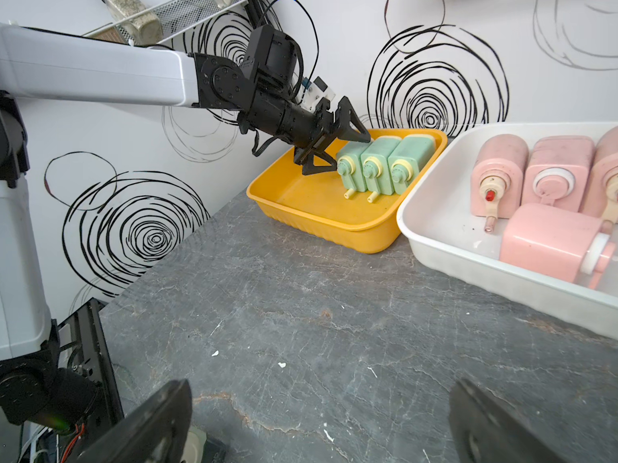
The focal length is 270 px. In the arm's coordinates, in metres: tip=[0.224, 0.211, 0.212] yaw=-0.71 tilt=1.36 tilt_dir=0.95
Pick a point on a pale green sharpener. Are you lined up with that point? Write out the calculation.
Pale green sharpener: at (376, 169)
Going straight down, the gripper lands: below the image
Error right in the image ≈ 0.046 m
Error up in the image ≈ 0.379 m
Image right, in the arm's axes = (cos(yaw), sin(yaw)) = (cos(-0.71), sin(-0.71)) = (0.758, -0.652)
Image up, in the arm's axes = (-sin(yaw), cos(yaw)) = (0.652, 0.758)
Move = error right × image right + error up × image up = 0.046 × (0.758, -0.652) + 0.379 × (0.652, 0.758) = (0.282, 0.257) m
Goal = tip + move = (0.224, 0.211) + (0.282, 0.257) = (0.506, 0.468) m
Length of the move = √(0.282² + 0.257²) = 0.382 m
Lined up (within 0.02 m)? 0.382 ≥ 0.02, so no
